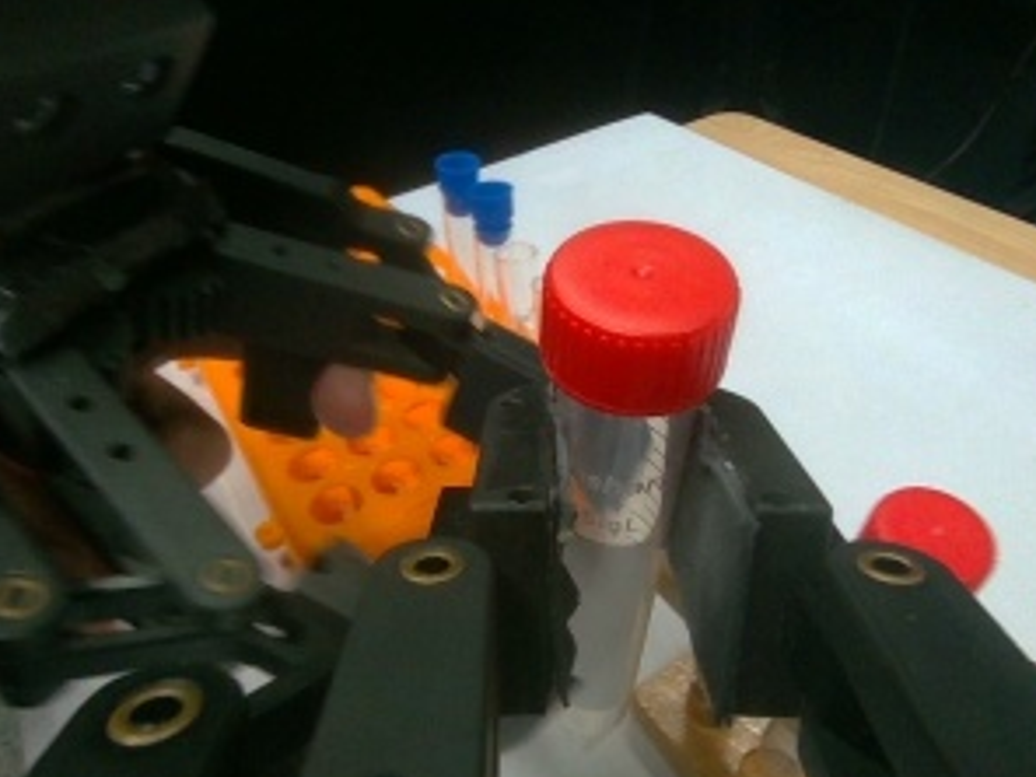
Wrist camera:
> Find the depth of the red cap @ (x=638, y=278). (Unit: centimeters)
6.9 centimeters.
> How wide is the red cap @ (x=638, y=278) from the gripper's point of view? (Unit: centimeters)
1.7 centimeters.
